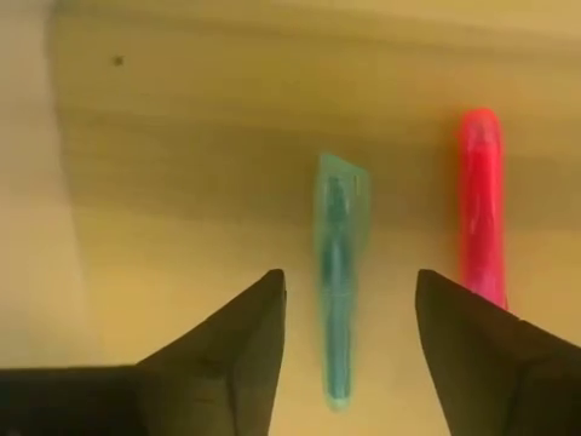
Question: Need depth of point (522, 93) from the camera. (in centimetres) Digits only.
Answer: 9.7

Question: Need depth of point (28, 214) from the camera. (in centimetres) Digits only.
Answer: 12.2

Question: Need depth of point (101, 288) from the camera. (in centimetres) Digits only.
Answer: 13.0

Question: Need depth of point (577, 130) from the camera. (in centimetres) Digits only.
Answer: 10.0

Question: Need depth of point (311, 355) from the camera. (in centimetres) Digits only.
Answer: 13.6

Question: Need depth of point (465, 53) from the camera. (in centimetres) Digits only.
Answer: 9.5

